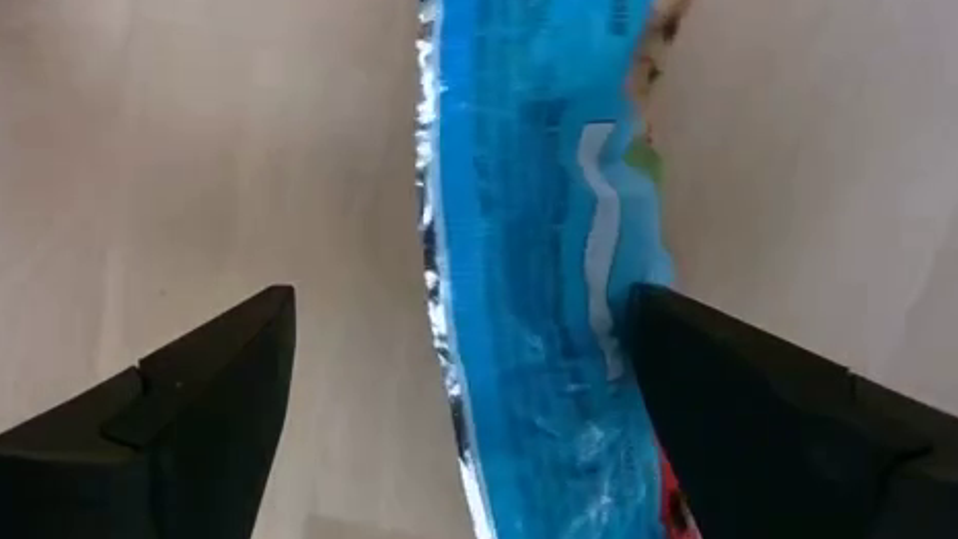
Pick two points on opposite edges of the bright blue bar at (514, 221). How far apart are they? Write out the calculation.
Real span ≈ 3.5 cm
Endpoints: (422, 222), (659, 221)
Span in the image = √((659 − 422)² + (222 − 221)²) = 237 px
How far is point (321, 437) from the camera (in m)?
0.128
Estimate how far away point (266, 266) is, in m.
0.122
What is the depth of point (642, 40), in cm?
8.6
